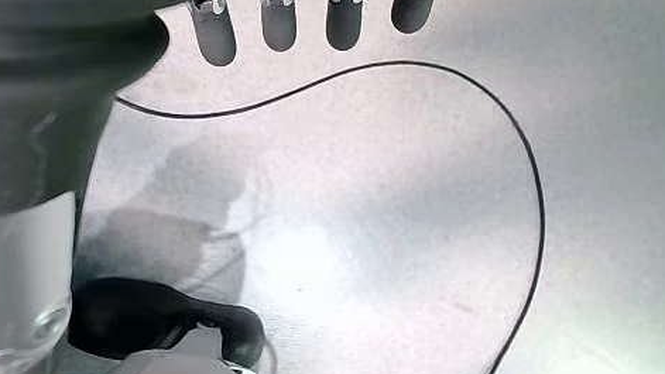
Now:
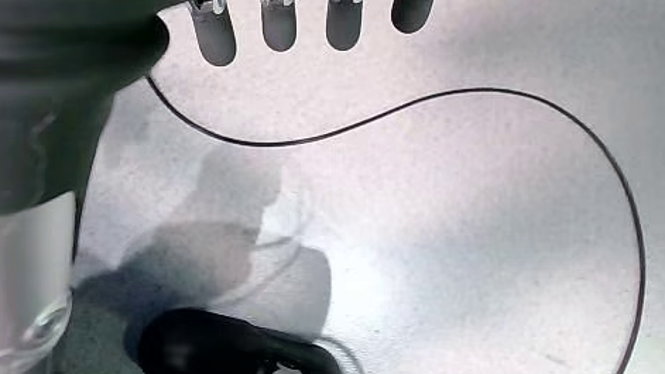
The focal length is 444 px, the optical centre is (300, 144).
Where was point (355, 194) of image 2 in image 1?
[279, 161]
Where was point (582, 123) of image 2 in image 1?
[490, 92]
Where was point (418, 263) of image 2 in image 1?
[339, 224]
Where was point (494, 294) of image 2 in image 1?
[409, 250]
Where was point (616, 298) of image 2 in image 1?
[518, 250]
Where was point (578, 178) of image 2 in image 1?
[485, 142]
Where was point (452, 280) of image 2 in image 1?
[370, 239]
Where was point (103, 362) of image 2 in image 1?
hidden
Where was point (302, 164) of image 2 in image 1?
[228, 134]
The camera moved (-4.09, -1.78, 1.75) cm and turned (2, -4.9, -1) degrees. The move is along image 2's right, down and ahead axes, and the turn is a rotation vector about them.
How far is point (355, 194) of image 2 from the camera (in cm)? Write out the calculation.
In image 1: (279, 161)
Lens distortion: small
With the camera's turn undone = (279, 161) rotated by (-2, 4.9, 1) degrees = (317, 177)
Parallax in x = 317 − 355 = -38 px
Pixels from centre = 317 − 300 = 17 px
Depth = (focal length × move right − pixels from centre × move ahead) ÷ parallax = (444 × (-4.09) − 17 × 1.75) ÷ (-38) = (-1815.96 − 29.75) ÷ (-38) = -1845.71 ÷ (-38) = 48.6 cm
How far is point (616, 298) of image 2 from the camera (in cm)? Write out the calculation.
In image 1: (518, 250)
Lens distortion: small
With the camera's turn undone = (518, 250) rotated by (-2, 4.9, 1) degrees = (568, 276)
Parallax in x = 568 − 616 = -48 px
Pixels from centre = 568 − 300 = 268 px
Depth = (focal length × move right − pixels from centre × move ahead) ÷ parallax = (444 × (-4.09) − 268 × 1.75) ÷ (-48) = (-1815.96 − 469) ÷ (-48) = -2284.96 ÷ (-48) = 47.6 cm
